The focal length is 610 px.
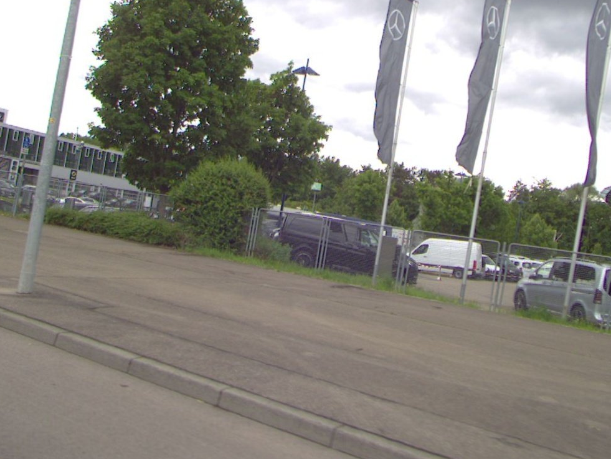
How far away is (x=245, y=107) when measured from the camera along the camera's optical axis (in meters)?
23.0

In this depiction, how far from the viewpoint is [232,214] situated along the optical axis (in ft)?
62.0

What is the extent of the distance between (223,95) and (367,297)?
1135 centimetres

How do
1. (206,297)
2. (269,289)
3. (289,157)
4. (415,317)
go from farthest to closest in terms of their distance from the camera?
(289,157)
(269,289)
(415,317)
(206,297)

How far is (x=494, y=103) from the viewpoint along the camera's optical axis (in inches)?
617

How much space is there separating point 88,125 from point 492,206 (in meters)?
44.1

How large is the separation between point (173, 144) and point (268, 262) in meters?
7.70

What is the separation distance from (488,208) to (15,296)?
180 feet

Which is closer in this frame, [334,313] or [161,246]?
[334,313]

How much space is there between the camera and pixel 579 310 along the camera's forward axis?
1393 centimetres

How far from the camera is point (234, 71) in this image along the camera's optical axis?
874 inches

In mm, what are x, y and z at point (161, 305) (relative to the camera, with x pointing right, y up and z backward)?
(-1877, -952, -8078)

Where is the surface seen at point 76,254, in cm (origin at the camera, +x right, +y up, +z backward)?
(-483, -51, -1303)

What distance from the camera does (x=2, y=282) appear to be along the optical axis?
8.16 metres

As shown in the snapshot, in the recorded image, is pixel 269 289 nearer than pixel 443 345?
No

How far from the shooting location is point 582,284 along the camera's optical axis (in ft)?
55.2

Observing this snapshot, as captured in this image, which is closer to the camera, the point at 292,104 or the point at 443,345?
the point at 443,345

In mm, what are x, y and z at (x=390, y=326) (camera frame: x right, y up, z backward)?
(1285, -1403, -9259)

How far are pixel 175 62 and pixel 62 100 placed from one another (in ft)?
48.1

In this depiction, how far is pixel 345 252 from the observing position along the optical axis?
17.1 m

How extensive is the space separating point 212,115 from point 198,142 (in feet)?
4.10

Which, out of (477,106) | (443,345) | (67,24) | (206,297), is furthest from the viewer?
(477,106)

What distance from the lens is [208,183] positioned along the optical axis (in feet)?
63.7
